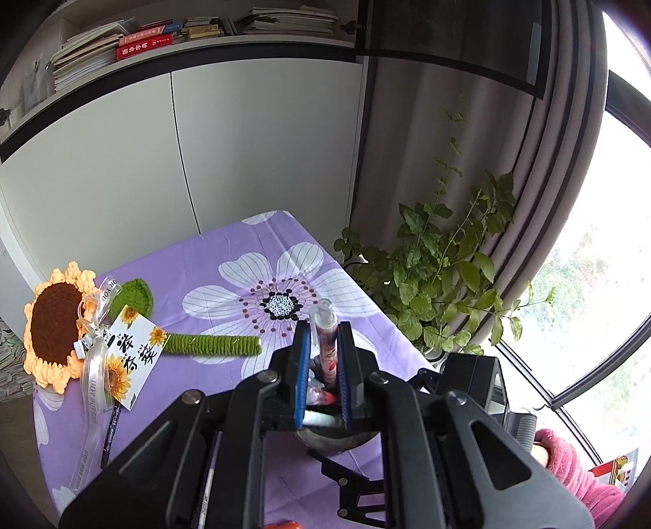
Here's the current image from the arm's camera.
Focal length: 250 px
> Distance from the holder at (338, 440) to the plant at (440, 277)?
0.463 metres
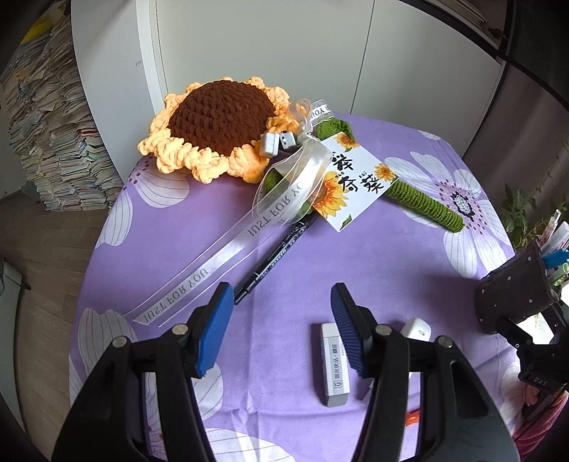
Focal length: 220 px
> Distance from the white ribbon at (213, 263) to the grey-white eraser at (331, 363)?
0.120 metres
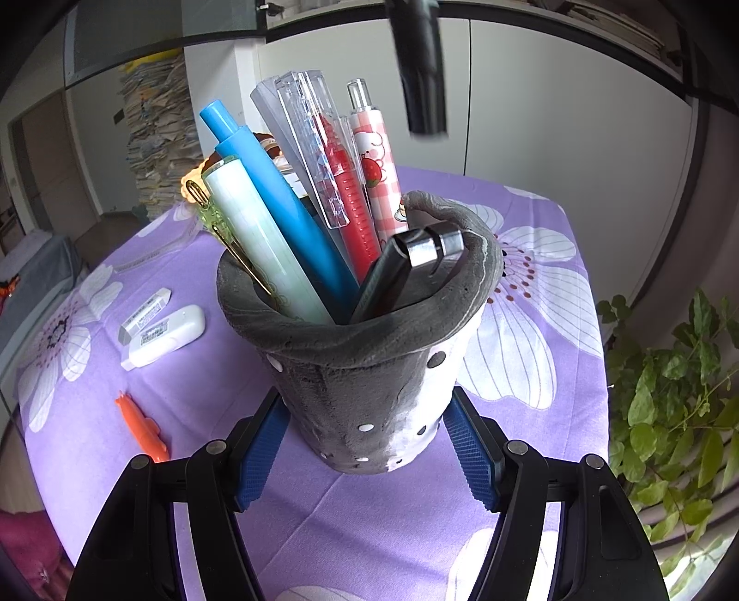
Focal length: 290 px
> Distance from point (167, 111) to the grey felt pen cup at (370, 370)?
1.284 metres
